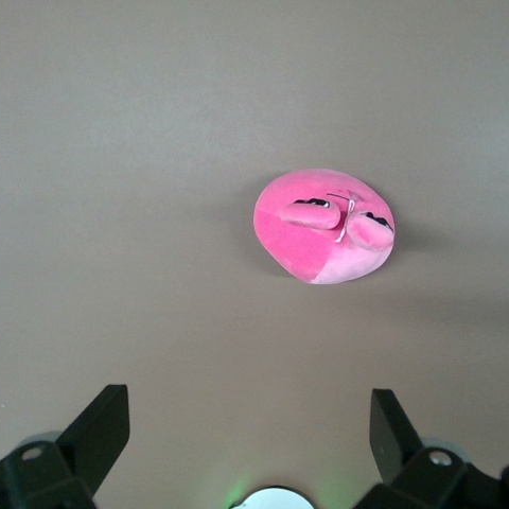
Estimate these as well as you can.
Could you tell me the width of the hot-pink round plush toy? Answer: Something like 0.170 meters.
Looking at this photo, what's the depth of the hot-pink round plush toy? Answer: I'd estimate 0.433 meters.
